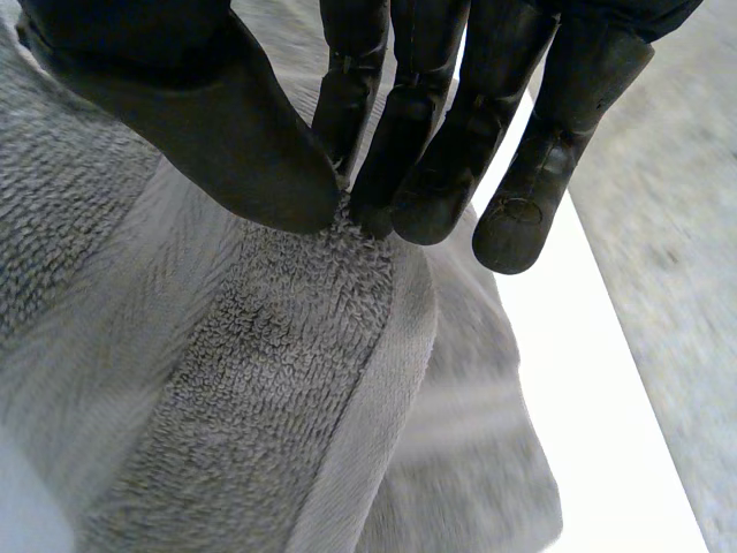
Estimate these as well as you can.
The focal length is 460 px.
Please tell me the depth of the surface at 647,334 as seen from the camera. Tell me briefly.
From the lens, the surface at 647,334 is about 20.6 inches away.
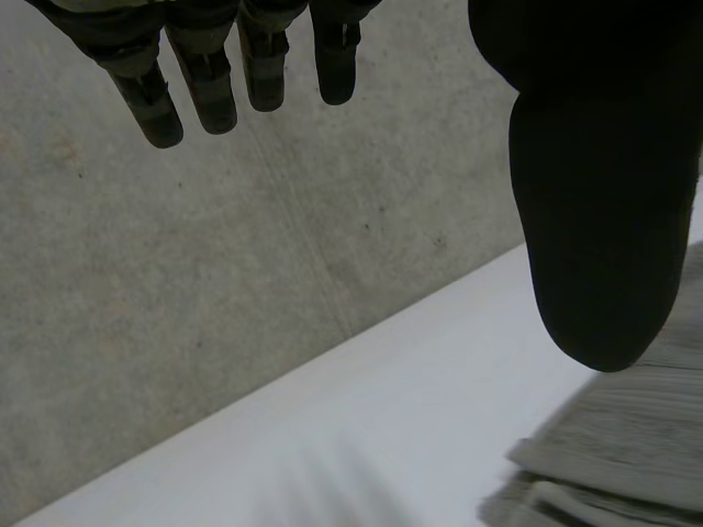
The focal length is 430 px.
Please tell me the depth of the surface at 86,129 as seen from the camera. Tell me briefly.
From the lens, the surface at 86,129 is about 22.3 inches away.
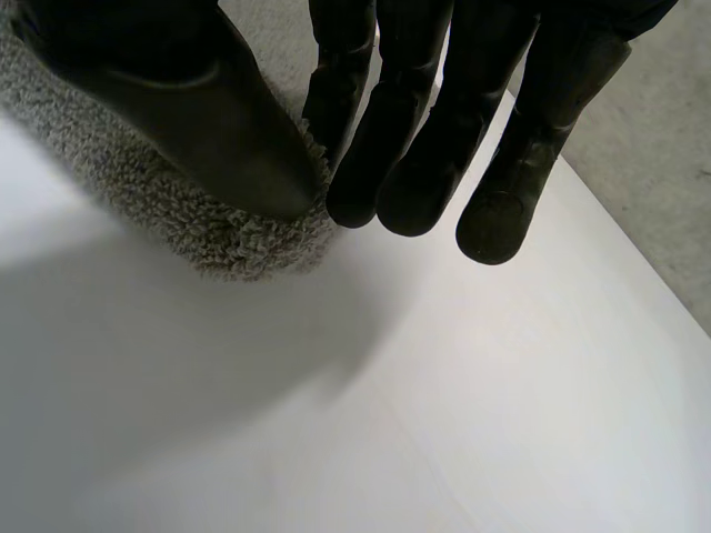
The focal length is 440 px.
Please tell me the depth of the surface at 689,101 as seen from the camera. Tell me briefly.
From the lens, the surface at 689,101 is about 19.8 inches away.
